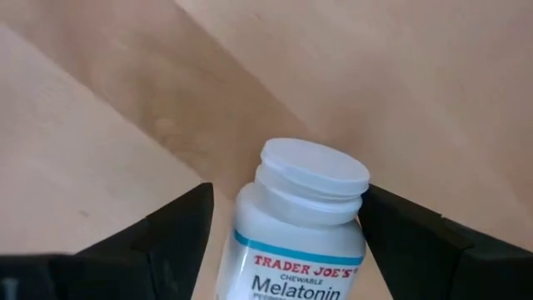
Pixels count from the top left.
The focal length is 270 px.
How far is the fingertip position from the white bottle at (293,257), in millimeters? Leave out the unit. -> 26
